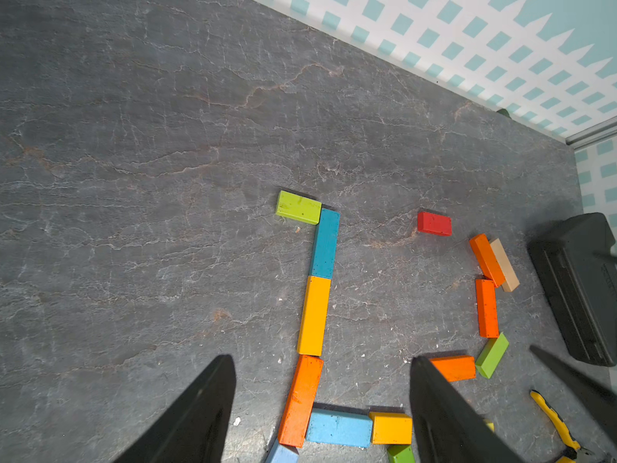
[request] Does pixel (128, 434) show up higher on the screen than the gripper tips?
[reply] No.
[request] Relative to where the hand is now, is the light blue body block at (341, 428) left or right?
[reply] That's right.
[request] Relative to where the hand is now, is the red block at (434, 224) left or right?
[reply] That's right.
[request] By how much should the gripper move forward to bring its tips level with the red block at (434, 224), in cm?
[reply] Around 32.4 cm to go.
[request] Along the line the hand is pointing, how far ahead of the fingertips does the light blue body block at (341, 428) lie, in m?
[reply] 0.114 m or so.
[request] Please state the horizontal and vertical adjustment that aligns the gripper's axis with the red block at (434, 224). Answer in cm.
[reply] Go 19.1 cm right and 10.7 cm down.
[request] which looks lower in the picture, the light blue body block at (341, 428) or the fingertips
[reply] In the picture, the light blue body block at (341, 428) appears lower than the fingertips.
